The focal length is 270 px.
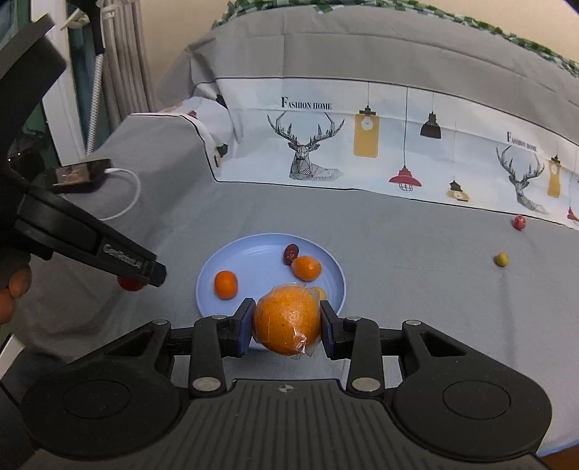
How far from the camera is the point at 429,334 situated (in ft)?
0.263

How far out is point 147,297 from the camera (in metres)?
0.355

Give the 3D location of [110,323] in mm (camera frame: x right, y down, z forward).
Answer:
(-252, 115, 313)

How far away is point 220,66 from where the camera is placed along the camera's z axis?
0.581 metres

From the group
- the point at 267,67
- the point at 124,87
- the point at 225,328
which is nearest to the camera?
the point at 225,328

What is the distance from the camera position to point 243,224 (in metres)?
0.482

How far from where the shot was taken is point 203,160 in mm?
550

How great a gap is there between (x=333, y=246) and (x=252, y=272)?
0.140 meters

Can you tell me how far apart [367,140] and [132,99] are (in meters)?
0.816

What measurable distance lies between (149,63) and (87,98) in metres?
0.305

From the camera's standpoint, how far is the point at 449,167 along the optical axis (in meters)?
0.568

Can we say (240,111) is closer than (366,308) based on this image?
No

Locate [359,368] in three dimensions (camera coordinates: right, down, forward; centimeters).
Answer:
(1.9, 3.4, 6.5)

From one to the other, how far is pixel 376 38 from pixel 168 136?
1.744ft

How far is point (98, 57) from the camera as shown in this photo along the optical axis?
1.618ft

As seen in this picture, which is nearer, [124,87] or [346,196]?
[346,196]

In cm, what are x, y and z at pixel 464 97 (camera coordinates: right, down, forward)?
(43.7, -36.1, 49.3)

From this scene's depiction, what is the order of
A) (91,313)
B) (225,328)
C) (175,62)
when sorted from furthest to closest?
(175,62), (91,313), (225,328)

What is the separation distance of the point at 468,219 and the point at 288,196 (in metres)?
0.386

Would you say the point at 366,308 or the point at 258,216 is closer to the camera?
the point at 366,308

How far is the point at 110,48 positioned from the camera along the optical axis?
0.516m

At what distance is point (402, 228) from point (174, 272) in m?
0.395

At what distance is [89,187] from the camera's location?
30.2cm
